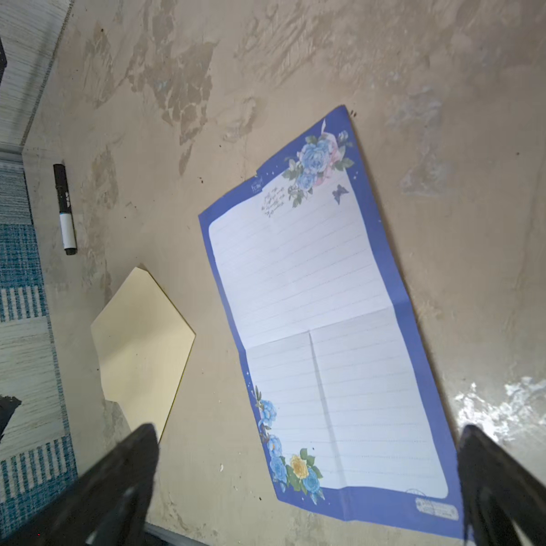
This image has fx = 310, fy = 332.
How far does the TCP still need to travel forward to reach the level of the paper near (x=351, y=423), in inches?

Approximately 3.4 inches.

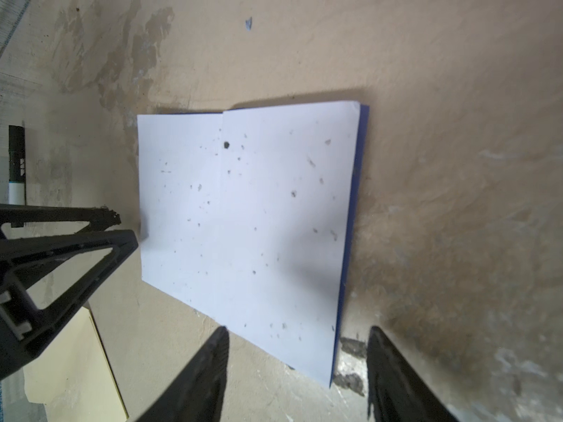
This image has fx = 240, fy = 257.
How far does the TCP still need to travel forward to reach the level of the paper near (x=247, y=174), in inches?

Approximately 2.8 inches.

